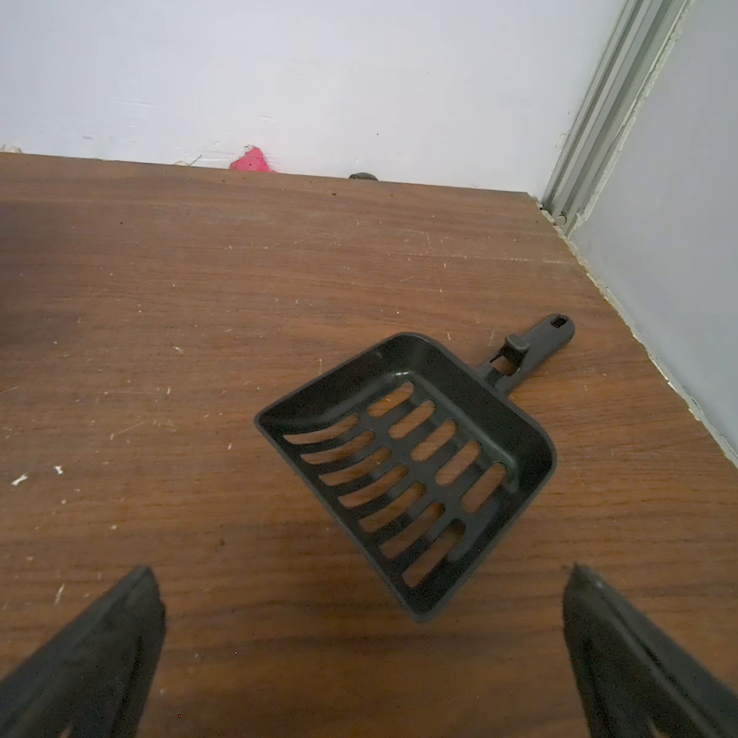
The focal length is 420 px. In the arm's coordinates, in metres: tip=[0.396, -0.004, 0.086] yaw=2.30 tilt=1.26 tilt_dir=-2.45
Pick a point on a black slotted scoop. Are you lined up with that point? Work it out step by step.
Black slotted scoop: pixel (405, 438)
Going straight down, the gripper lands at: (334, 671)
Offset right in the picture ~ 0.032 m
Offset up in the picture ~ 0.093 m
Picture right, in the arm's axes = (cos(yaw), sin(yaw)) = (cos(2.30), sin(2.30)) = (-0.666, 0.746)
Picture up, in the arm's axes = (-sin(yaw), cos(yaw)) = (-0.746, -0.666)
Move = offset right * picture right + offset up * picture up = 0.032 * (-0.666, 0.746) + 0.093 * (-0.746, -0.666) = (-0.091, -0.038) m
New position = tip + move = (0.396, -0.004) + (-0.091, -0.038) = (0.305, -0.042) m
Distance to move = sqrt((-0.091)**2 + (-0.038)**2) = 0.099 m
Lined up (within 0.02 m)? 0.099 >= 0.02, so no
